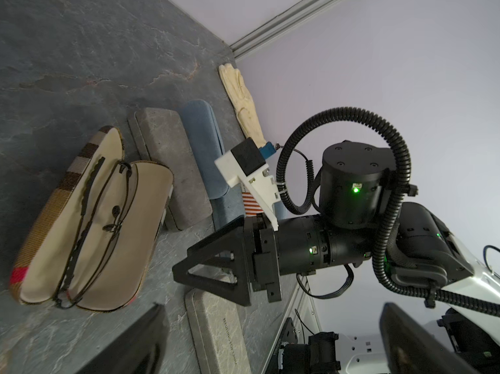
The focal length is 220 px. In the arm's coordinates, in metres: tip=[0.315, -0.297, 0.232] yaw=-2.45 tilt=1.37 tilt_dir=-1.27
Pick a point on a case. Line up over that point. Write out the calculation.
Case: at (87, 246)
Going straight down, the gripper lands at: (29, 343)
Error right in the image ≈ -0.008 m, ignoring height (the point only appears right of the landing spot because of the viewpoint)
Error up in the image ≈ 0.064 m
Image right, in the arm's axes = (cos(yaw), sin(yaw)) = (cos(-2.45), sin(-2.45)) = (-0.770, -0.638)
Image up, in the arm's axes = (-sin(yaw), cos(yaw)) = (0.638, -0.770)
Move = error right × image right + error up × image up = -0.008 × (-0.770, -0.638) + 0.064 × (0.638, -0.770) = (0.047, -0.044) m
Target = tip + move = (0.315, -0.297) + (0.047, -0.044) = (0.362, -0.341) m
Distance to move = √(0.047² + (-0.044)²) = 0.064 m
Lined up to begin with (within 0.02 m)? 0.064 ≥ 0.02, so no
